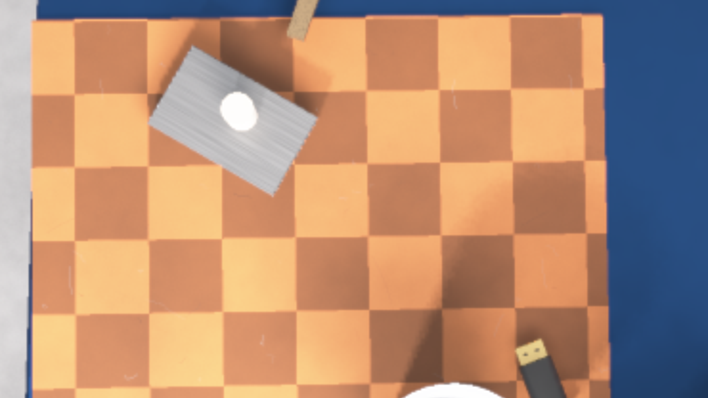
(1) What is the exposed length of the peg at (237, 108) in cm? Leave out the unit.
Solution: 5.9
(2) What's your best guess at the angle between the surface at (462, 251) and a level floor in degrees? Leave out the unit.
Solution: 0
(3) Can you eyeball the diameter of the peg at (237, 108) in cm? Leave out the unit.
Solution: 1.5
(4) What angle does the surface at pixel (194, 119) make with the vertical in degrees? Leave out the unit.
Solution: 90
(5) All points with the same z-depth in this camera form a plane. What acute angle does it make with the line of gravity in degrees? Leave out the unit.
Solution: 88
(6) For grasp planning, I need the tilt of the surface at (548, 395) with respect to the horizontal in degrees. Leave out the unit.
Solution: 0
